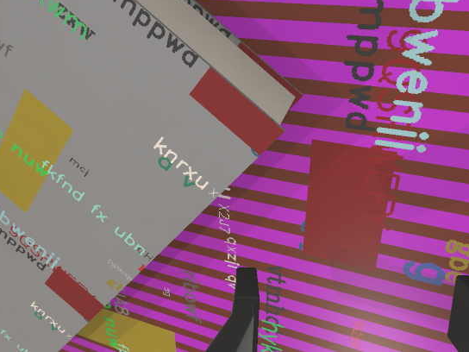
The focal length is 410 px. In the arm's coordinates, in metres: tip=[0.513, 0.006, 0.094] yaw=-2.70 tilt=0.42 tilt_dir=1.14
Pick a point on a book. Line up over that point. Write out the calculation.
Book: at (63, 110)
Spot straight below the gripper: (357, 260)
Error right in the image ≈ -0.100 m
Error up in the image ≈ 0.055 m
Image right, in the arm's axes = (cos(yaw), sin(yaw)) = (cos(-2.70), sin(-2.70)) = (-0.904, -0.427)
Image up, in the arm's axes = (-sin(yaw), cos(yaw)) = (0.427, -0.904)
Move = error right · image right + error up · image up = -0.100 · (-0.904, -0.427) + 0.055 · (0.427, -0.904) = (0.114, -0.007) m
Target = tip + move = (0.513, 0.006) + (0.114, -0.007) = (0.627, -0.001) m
Length of the move = √(0.114² + (-0.007)²) = 0.114 m
Lined up before the move (within 0.02 m)? 0.114 ≥ 0.02, so no
